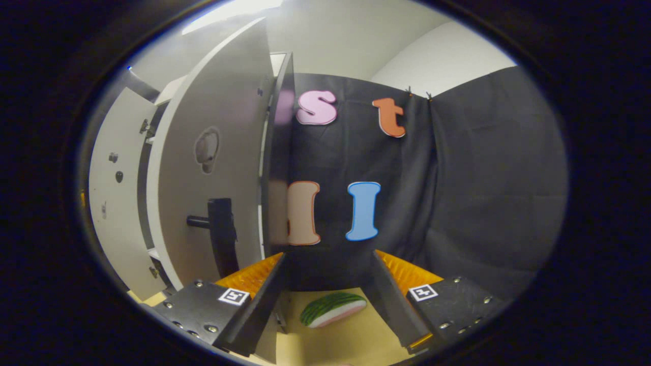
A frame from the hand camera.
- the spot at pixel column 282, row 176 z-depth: 497 mm.
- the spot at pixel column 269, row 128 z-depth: 320 mm.
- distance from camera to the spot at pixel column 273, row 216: 366 mm.
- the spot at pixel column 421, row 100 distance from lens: 832 mm.
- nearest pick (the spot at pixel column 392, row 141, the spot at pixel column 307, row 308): The spot at pixel column 307, row 308.
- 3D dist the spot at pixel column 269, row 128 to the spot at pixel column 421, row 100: 1068 mm.
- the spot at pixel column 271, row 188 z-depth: 346 mm.
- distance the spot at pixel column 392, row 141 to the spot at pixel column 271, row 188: 703 mm.
